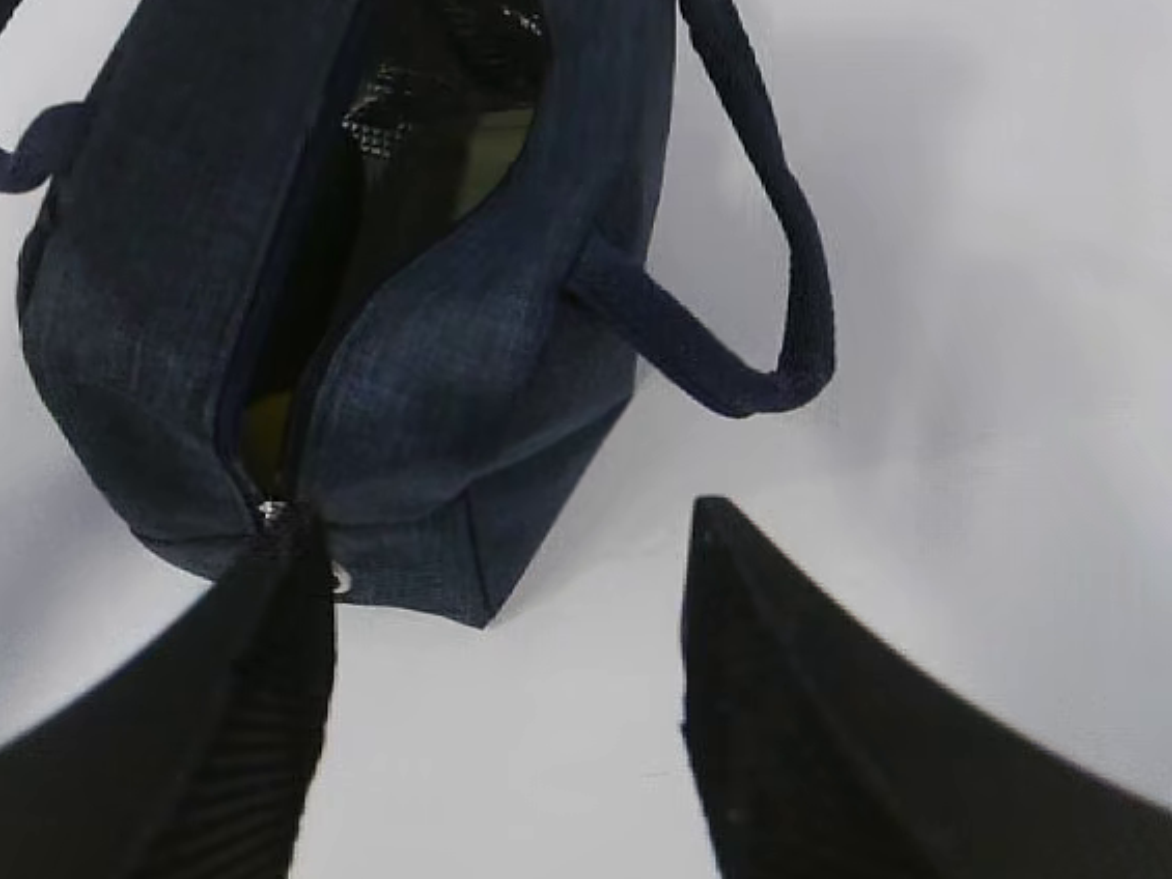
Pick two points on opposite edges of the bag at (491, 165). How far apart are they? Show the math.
True span ≈ 22.1 cm
Endpoints: (28, 360), (752, 56)
Apparent span = √((752 - 28)² + (360 - 56)²) = 785 px
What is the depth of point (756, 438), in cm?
38.5
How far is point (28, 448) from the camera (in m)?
0.409
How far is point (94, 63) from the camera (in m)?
0.491
